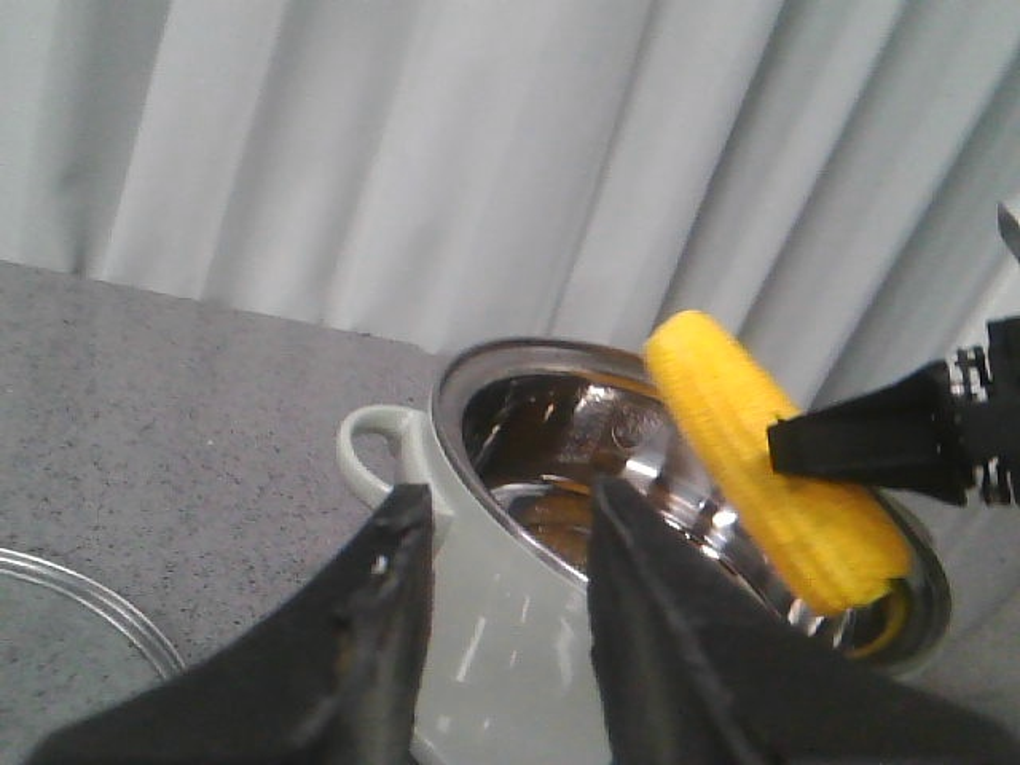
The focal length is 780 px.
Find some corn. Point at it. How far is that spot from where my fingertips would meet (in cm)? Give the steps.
Where the fingertips would meet: at (508, 574), depth ≈ 11.6 cm
Corn: at (831, 541), depth ≈ 31.8 cm
Ahead = object depth − fingertip depth = 31.8 − 11.6 = 20.2 cm
Right of the fingertips ≈ 12.9 cm
Down from the fingertips ≈ 4.3 cm
Distance = √(ahead² + right² + down²) = √(20.2² + 12.9² + 4.3²) = 24.4 cm
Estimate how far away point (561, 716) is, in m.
0.276
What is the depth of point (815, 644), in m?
0.071
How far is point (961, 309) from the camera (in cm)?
82.1
